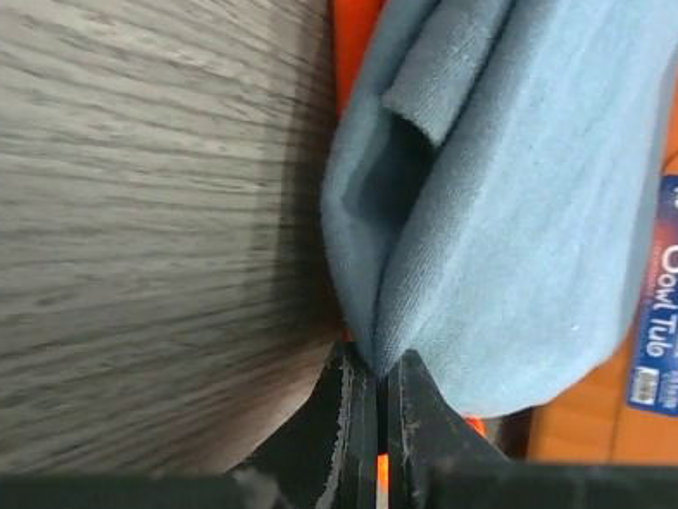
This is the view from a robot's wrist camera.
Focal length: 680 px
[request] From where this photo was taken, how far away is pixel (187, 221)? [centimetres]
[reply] Somewhere near 10.7 cm.
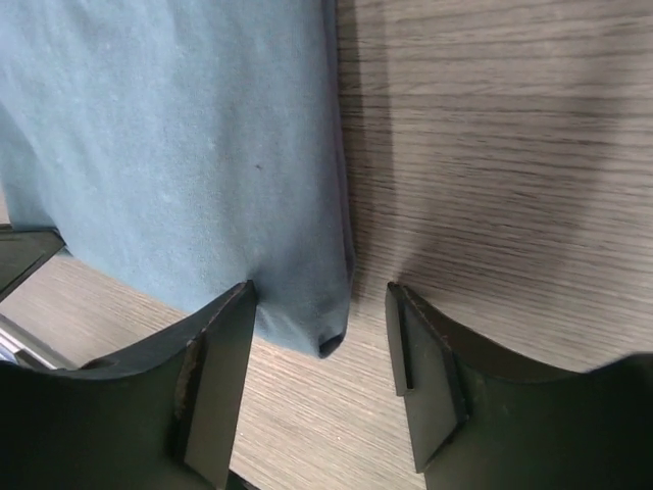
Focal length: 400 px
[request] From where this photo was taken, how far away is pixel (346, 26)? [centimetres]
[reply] Somewhere near 12.1 cm.
